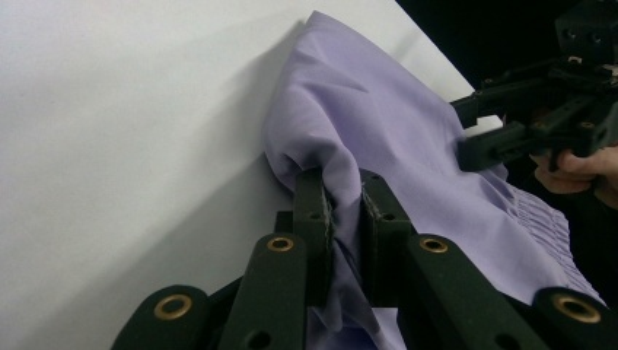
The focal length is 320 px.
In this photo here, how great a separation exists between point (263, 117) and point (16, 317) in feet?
0.346

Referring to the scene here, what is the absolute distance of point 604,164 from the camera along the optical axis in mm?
212

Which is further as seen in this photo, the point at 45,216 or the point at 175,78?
the point at 175,78

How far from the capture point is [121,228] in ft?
0.296

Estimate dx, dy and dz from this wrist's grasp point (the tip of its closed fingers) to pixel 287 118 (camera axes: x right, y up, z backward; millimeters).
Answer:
(-18, 29, -6)

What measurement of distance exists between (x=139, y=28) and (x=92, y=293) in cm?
10.3

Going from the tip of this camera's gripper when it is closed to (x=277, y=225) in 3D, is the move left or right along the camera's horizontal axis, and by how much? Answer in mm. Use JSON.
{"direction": "left", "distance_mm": 18}

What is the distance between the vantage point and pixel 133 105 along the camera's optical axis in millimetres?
110

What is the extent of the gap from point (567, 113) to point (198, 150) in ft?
0.732

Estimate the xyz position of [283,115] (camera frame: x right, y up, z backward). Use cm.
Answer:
(-1.0, 2.3, -12.2)

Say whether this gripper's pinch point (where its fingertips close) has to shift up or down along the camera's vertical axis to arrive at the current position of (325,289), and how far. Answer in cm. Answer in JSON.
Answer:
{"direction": "down", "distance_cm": 2.2}

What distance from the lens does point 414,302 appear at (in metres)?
0.066

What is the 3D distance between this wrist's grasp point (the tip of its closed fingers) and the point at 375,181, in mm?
19

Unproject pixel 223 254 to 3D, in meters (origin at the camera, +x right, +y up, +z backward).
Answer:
(-0.028, -0.026, -0.105)

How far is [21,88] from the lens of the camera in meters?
0.091

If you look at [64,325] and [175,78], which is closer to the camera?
[64,325]

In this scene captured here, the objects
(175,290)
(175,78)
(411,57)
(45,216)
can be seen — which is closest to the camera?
(175,290)

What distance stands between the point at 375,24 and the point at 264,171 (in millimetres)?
237

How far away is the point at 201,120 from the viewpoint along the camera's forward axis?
0.125 meters

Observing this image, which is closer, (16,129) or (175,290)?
(175,290)

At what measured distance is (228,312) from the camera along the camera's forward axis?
63mm

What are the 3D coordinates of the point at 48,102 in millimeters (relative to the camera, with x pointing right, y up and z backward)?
(-78, 22, -94)

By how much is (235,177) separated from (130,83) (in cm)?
5.0

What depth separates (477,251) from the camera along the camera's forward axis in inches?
7.07

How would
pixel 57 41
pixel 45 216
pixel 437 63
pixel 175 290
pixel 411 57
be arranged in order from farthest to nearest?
pixel 437 63 > pixel 411 57 > pixel 57 41 > pixel 45 216 > pixel 175 290

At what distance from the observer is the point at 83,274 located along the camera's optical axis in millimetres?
80

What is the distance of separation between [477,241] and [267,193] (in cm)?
12.9
